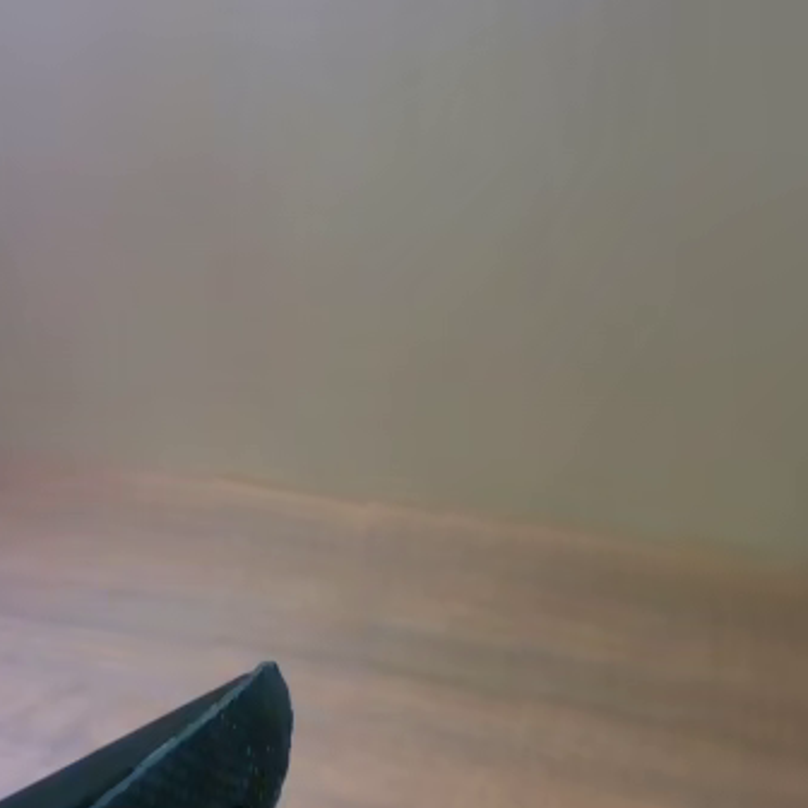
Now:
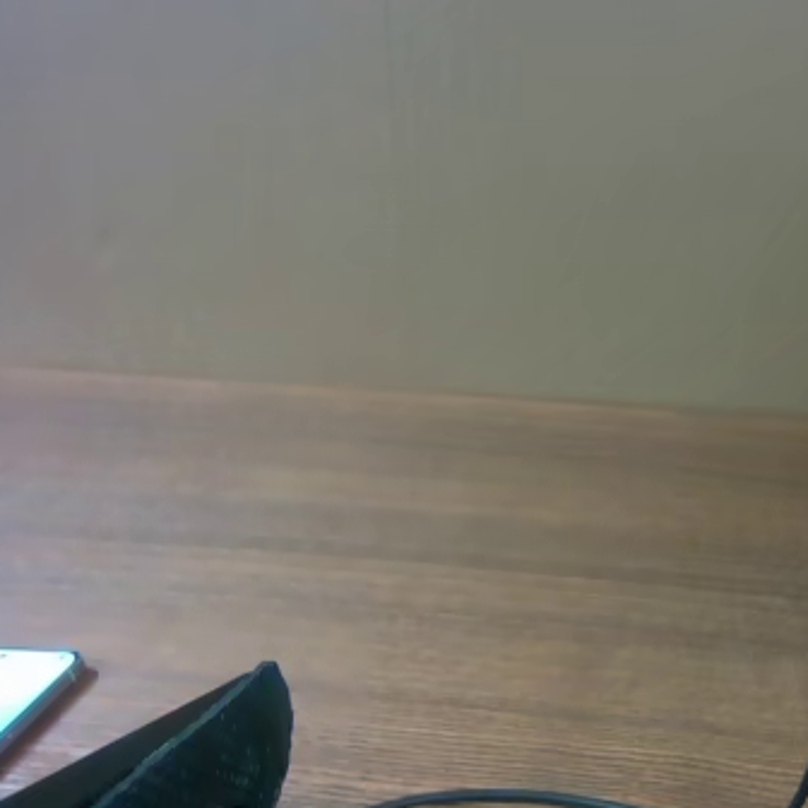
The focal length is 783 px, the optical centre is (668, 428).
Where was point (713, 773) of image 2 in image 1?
out of view
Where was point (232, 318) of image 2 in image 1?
[396, 451]
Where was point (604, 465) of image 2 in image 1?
[731, 616]
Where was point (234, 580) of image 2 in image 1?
[388, 709]
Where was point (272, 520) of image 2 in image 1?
[423, 651]
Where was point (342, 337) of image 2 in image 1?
[491, 474]
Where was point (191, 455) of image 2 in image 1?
[352, 579]
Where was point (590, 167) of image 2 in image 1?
[731, 331]
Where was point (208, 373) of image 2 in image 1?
[368, 499]
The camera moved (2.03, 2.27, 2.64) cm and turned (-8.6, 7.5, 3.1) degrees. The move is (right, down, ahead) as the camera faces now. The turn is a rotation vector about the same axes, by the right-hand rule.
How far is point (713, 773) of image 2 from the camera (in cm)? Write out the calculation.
Match in image 1: out of view, so can't triangulate
Depth by eye ≈ 31.4 cm
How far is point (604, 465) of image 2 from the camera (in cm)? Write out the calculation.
Match in image 1: (731, 616)
Lens distortion: small
Without the rotation = (731, 616) rotated by (8.6, -7.5, -3.1) degrees = (635, 494)
Parallax in x = 635 - 604 = 31 px
Pixels from centre = 635 - 668 = -33 px
Depth = (focal length * move right - pixels from centre * move ahead) / parallax = (783 * 2.03 - (-33) * 2.64) / 31 = (1589.49 - (-87.12)) / 31 = 1676.61 / 31 = 54.1 cm
